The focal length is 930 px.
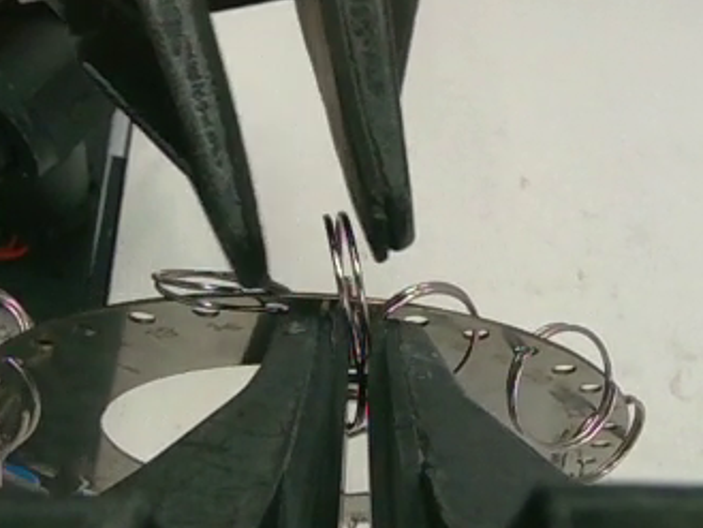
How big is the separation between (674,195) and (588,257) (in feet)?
0.279

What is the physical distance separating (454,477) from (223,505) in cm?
2.1

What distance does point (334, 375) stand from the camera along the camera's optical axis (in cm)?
13.0

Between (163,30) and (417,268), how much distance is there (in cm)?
42.4

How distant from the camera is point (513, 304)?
0.536 metres

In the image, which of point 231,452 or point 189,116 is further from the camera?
point 189,116

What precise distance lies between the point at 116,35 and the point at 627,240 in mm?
463

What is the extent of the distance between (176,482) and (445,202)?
0.493 metres

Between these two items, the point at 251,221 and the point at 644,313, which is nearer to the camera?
the point at 251,221

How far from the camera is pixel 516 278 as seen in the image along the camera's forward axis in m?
0.545

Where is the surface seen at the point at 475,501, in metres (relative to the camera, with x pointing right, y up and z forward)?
(0.010, -0.020, 0.078)

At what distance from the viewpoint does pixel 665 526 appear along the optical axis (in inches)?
1.32

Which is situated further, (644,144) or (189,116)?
(644,144)

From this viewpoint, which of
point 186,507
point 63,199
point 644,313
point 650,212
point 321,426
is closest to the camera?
point 186,507

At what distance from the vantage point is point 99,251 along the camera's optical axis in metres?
0.512

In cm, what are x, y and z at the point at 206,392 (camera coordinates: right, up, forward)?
(-7.2, -6.3, 46.5)

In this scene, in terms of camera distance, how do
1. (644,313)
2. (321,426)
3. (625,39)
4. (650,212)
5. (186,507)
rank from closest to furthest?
(186,507)
(321,426)
(644,313)
(650,212)
(625,39)

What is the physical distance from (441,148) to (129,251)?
0.671ft

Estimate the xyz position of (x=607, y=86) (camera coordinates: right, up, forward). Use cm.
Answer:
(18.0, 12.4, 63.9)

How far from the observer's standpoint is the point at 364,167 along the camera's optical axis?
123mm

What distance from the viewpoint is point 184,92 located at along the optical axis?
0.405 ft

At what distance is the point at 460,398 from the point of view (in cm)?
10.8

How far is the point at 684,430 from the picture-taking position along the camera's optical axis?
1.669 feet
